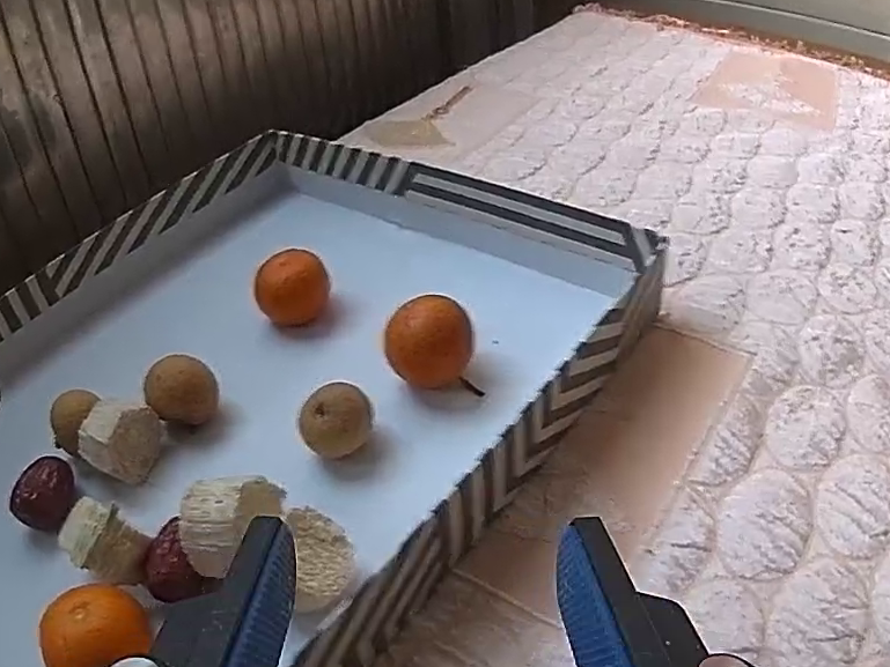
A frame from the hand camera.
- Reading across the image the way English is read, which one comes later, the brown fruit at x=335, y=415 or the orange at x=90, y=629?
- The brown fruit.
- Which way would a fan aimed from the brown fruit at x=335, y=415 at the orange at x=90, y=629 push the air, left or right as seen by the camera?
- Left.
